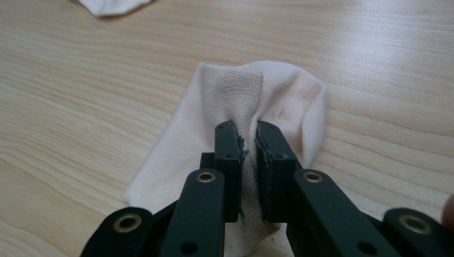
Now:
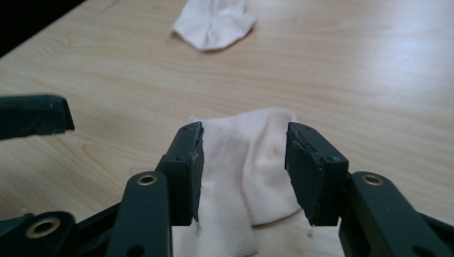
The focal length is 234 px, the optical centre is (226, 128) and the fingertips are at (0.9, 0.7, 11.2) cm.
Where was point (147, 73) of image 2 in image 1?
[25, 40]
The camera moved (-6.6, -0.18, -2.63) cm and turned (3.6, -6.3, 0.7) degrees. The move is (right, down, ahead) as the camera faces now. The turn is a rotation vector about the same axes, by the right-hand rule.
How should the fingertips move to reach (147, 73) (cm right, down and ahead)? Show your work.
Match in image 1: (25, 40)
Lens distortion: small
With the camera's turn undone = (25, 40) rotated by (-3.6, 6.3, -0.7) degrees = (68, 65)
Disparity in x = 68 - 147 = -79 px
Pixels from centre = 68 - 226 = -158 px
Depth = (focal length × move right - pixels from centre × move ahead) / disparity = (234 × (-6.6) - (-158) × (-2.63)) / (-79) = (-1544.4 - 415.54) / (-79) = -1959.94 / (-79) = 24.8 cm
Right of the camera = (x - centre x) × depth / focal length = (147 - 226) × 24.8 / 234 = -8.4 cm
Down from the camera = (y - centre y) × depth / focal length = (73 - 128) × 24.8 / 234 = -5.8 cm
Offset = (right, down, depth) - fingertips = (-8.4, -5.8, 24.8) - (0.9, 0.7, 11.2) = (-9.3, -6.5, 13.6) cm
If I closed now, would that point be between the fingertips? no
